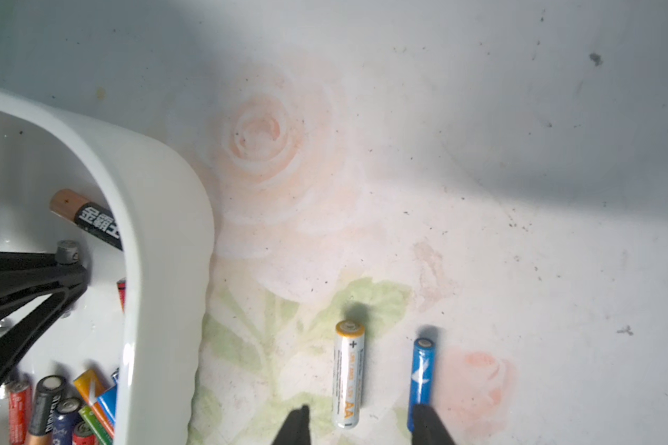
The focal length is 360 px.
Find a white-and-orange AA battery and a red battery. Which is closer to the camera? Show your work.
White-and-orange AA battery: pixel (349, 347), depth ~ 16.7 cm
Red battery: pixel (19, 391), depth ~ 22.4 cm
Depths: 16.7 < 22.4
Closer to the camera: white-and-orange AA battery
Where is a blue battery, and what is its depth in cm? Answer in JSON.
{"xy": [68, 408], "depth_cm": 21.7}
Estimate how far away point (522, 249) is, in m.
0.157
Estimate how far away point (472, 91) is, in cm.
15.0
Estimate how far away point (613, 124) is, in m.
0.142
